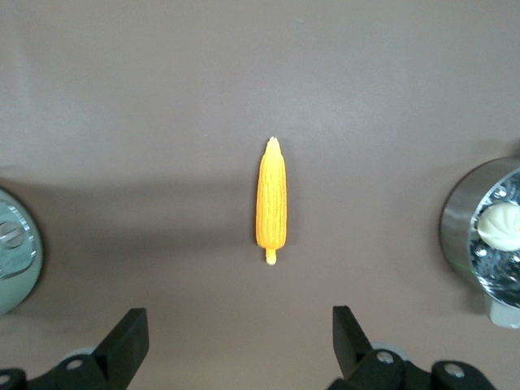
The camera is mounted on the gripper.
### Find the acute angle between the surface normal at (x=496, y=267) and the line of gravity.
3 deg

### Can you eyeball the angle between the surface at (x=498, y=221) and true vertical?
47 deg

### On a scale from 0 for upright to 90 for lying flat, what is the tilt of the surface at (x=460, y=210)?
3 deg

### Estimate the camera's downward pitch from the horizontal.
80 deg

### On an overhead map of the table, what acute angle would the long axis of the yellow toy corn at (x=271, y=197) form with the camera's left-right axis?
90 deg

